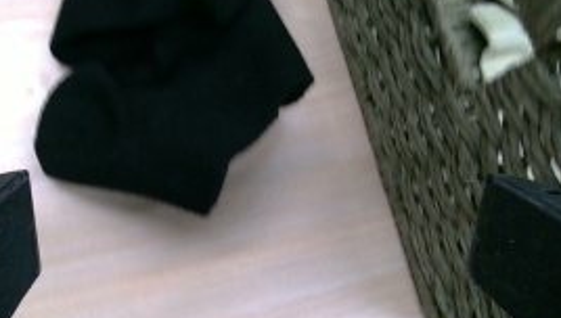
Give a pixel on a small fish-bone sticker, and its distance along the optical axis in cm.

small fish-bone sticker not visible

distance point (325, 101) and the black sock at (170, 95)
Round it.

approx. 8 cm

